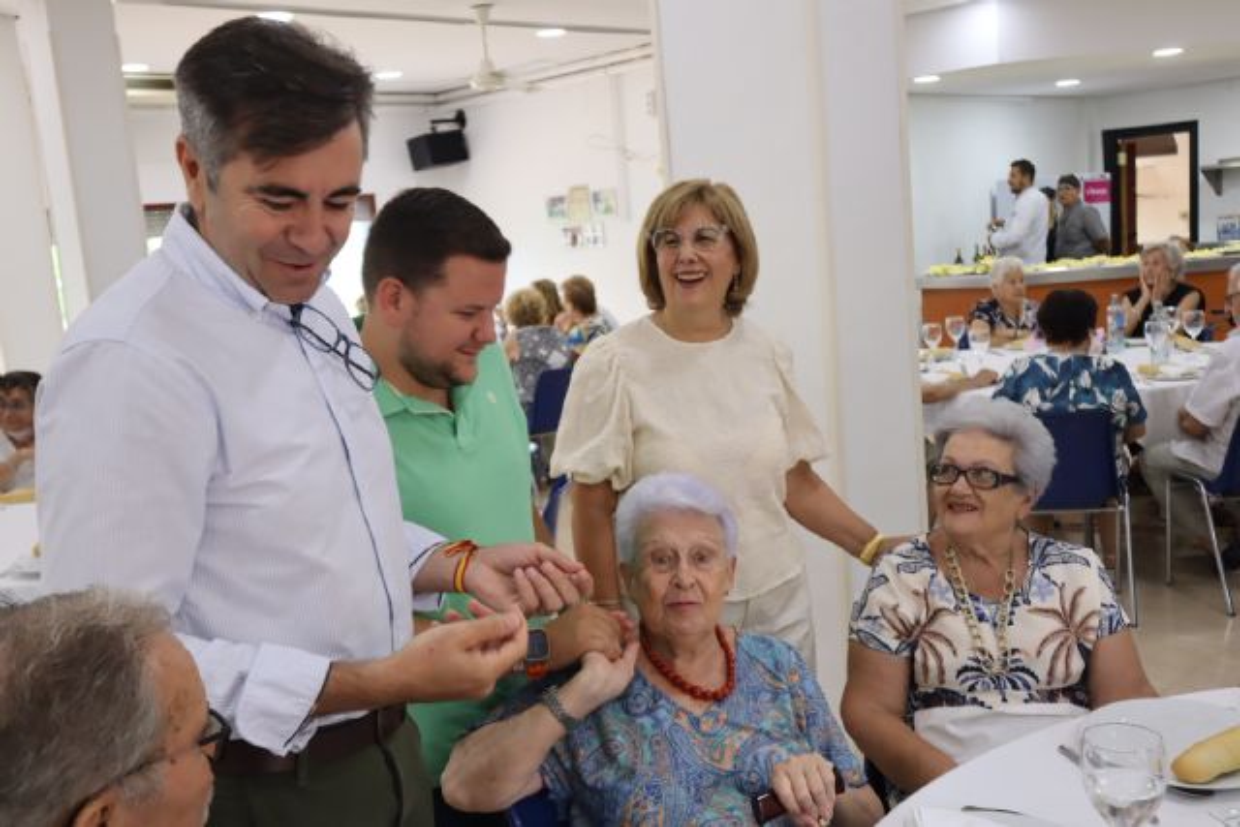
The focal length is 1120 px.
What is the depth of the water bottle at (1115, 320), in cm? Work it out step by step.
Opposite edges: (1115, 294), (1113, 353)
Actual size ≈ 33.6 cm
Apparent size = sqrt((1115 - 1113)^2 + (353 - 294)^2) = 59 px
Depth = focal length * actual size / apparent size = 1120 * 33.6 / 59 = 637.8 cm
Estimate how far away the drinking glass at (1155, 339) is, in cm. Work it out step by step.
Opposite edges: (1155, 320), (1159, 364)
Actual size ≈ 23.0 cm
Apparent size = sqrt((1159 - 1155)^2 + (364 - 320)^2) = 44 px
Depth = focal length * actual size / apparent size = 1120 * 23.0 / 44 = 585.5 cm
